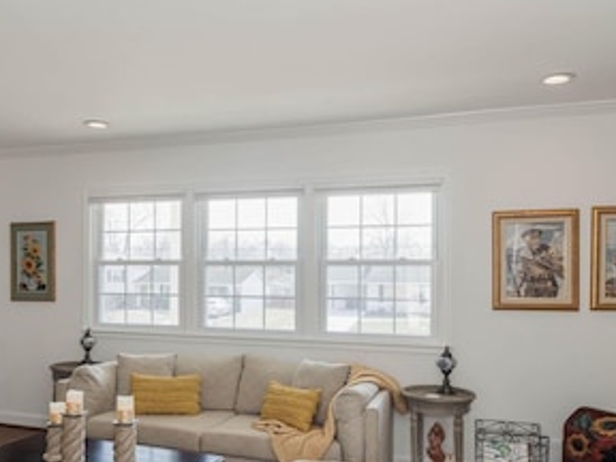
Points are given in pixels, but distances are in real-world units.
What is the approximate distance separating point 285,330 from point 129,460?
6.74 feet

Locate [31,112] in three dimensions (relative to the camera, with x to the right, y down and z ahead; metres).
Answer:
(-1.96, -0.83, 4.12)

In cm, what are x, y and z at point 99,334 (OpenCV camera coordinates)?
(-186, 92, 509)

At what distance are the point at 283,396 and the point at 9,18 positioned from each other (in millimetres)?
2718

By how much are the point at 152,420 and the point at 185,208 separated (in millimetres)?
1830

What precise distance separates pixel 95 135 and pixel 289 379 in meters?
2.54

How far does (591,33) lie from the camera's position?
303cm

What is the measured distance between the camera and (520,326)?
14.0ft

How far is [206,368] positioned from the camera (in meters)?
4.44

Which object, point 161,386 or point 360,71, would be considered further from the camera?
point 161,386

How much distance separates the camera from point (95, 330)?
5104 mm

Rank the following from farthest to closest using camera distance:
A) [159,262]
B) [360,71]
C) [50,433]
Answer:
[159,262] > [360,71] > [50,433]

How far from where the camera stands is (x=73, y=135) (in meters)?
4.85

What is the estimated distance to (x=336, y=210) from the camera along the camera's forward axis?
4.72 metres

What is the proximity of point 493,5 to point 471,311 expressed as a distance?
2283mm

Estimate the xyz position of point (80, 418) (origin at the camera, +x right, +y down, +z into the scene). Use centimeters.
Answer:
(-114, 93, 282)

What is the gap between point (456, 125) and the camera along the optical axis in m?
4.46

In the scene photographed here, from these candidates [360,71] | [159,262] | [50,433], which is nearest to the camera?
[50,433]

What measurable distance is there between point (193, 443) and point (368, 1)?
277cm

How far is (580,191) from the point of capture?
424 cm

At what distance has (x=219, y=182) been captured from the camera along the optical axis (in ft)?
16.1

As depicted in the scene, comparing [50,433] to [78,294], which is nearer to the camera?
[50,433]
